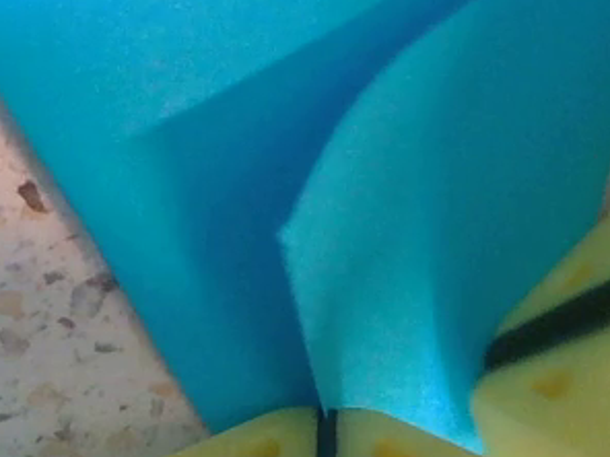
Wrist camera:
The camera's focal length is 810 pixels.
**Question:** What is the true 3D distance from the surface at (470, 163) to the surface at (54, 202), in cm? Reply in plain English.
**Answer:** roughly 4.9 centimeters

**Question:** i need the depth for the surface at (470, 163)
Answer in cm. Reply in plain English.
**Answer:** Somewhere near 9.8 centimeters.

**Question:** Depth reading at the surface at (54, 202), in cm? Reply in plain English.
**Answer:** 8.3 centimeters from the camera.

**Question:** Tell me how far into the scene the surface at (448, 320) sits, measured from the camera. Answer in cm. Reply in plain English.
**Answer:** Approximately 10.0 centimeters.

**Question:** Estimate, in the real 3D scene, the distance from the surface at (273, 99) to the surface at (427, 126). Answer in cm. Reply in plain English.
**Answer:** Around 1.9 centimeters, point to point.

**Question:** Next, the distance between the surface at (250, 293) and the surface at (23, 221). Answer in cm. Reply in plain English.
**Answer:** Roughly 2.5 centimeters in a straight line.

